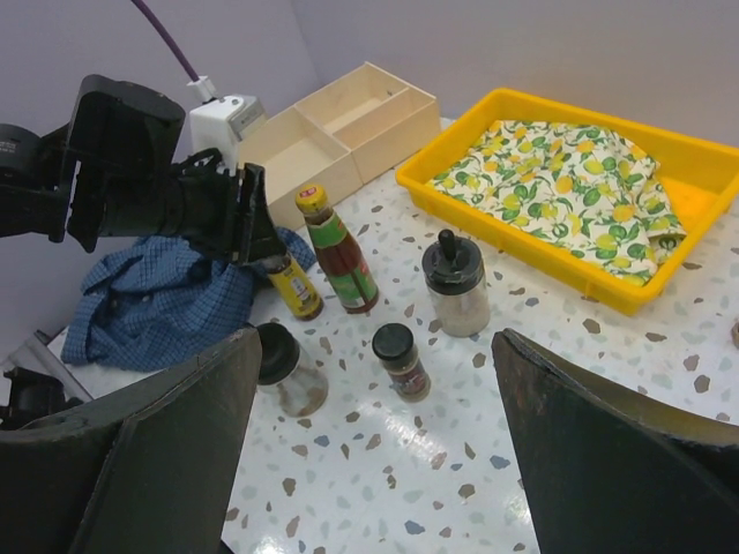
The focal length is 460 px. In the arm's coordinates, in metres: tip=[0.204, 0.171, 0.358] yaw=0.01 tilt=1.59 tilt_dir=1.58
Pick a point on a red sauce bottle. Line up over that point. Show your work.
Red sauce bottle: pixel (340, 256)
Spot straight below the gripper: (482, 547)
Error right in the image ≈ -0.108 m
Error up in the image ≈ 0.274 m
Image right, in the arm's axes = (cos(yaw), sin(yaw)) = (cos(0.01), sin(0.01)) = (1.000, 0.010)
Image up, in the arm's axes = (-sin(yaw), cos(yaw)) = (-0.010, 1.000)
Move = error right × image right + error up × image up = -0.108 × (1.000, 0.010) + 0.274 × (-0.010, 1.000) = (-0.111, 0.273) m
Goal = tip + move = (0.204, 0.171) + (-0.111, 0.273) = (0.093, 0.444) m
Length of the move = √((-0.111)² + 0.273²) = 0.295 m
Already lined up (within 0.02 m)? 0.295 ≥ 0.02, so no
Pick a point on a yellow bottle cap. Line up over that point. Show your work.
Yellow bottle cap: pixel (312, 199)
Spot straight below the gripper: (482, 547)
Error right in the image ≈ -0.109 m
Error up in the image ≈ 0.280 m
Image right, in the arm's axes = (cos(yaw), sin(yaw)) = (cos(0.01), sin(0.01)) = (1.000, 0.010)
Image up, in the arm's axes = (-sin(yaw), cos(yaw)) = (-0.010, 1.000)
Move = error right × image right + error up × image up = -0.109 × (1.000, 0.010) + 0.280 × (-0.010, 1.000) = (-0.112, 0.279) m
Goal = tip + move = (0.204, 0.171) + (-0.112, 0.279) = (0.092, 0.450) m
Length of the move = √((-0.112)² + 0.279²) = 0.301 m
Already lined up (within 0.02 m)? 0.301 ≥ 0.02, so no
